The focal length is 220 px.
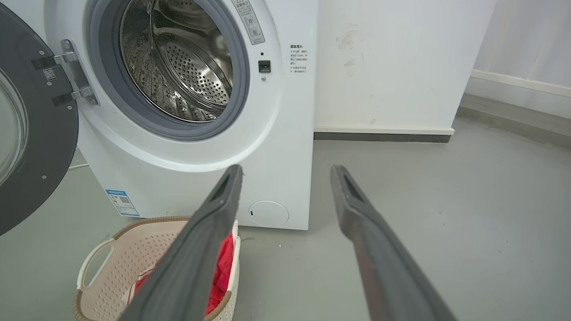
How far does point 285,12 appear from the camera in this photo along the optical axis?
0.36m

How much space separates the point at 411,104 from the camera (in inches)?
39.96

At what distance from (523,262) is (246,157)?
80.4cm

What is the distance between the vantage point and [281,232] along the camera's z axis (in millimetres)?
705

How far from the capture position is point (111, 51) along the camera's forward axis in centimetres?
47.6

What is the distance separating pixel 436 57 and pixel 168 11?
1010mm

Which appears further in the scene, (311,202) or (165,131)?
(311,202)

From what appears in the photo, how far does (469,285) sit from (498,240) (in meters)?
0.21

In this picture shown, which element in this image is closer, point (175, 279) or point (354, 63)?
point (175, 279)

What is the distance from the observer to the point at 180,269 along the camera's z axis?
63 mm

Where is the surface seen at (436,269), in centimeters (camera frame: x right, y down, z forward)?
(39.9, 28.9, 58.8)

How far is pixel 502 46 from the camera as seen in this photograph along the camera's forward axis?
1.20 meters

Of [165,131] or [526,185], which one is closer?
[165,131]

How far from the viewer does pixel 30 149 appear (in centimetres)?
40.3

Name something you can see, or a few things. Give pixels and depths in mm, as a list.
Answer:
- door (43, 147): 421 mm

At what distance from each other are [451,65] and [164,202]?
3.877 feet

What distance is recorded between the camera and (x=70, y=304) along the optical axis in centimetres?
52.4

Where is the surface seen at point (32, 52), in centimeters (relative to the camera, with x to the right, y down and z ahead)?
(-47.2, -20.1, 38.3)
